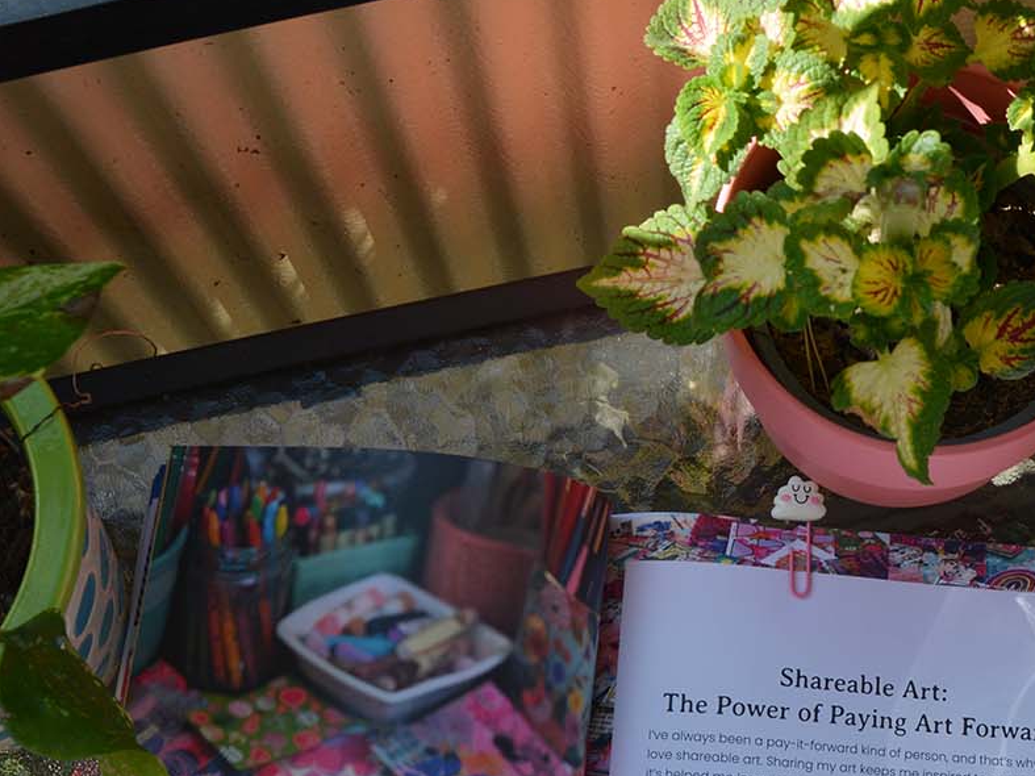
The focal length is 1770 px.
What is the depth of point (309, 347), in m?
0.72
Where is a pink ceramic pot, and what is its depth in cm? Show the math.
Location: (876, 457)
Endpoints: (837, 492), (1010, 90)
Span in pixels = √((1010 - 837)² + (492 - 90)²) = 438 px
Physical span ≈ 15.1 cm
Distance = focal length · physical span / span in pixels = 1770 · 15.1 / 438 = 61.0 cm
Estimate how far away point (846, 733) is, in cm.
66.8
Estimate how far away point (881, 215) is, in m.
0.51
